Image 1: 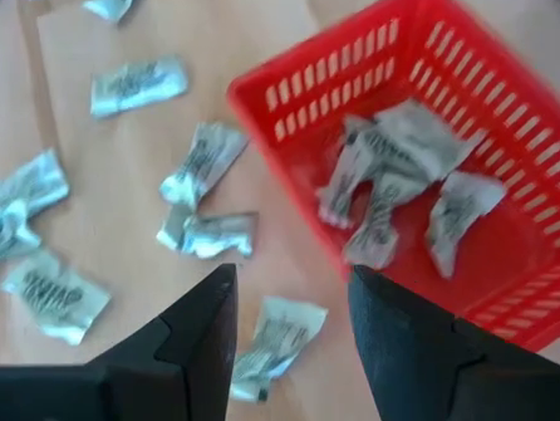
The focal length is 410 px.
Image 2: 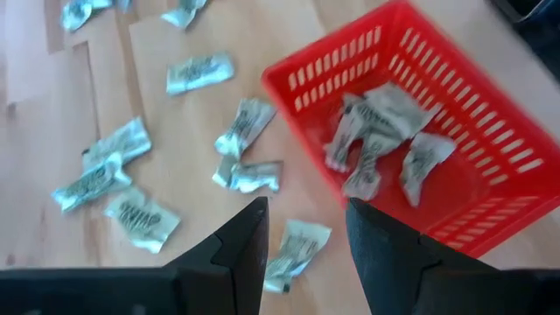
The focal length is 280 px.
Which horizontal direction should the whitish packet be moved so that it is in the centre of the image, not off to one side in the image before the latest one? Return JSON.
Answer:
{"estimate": "left"}
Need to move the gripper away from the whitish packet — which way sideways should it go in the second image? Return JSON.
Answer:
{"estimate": "left"}
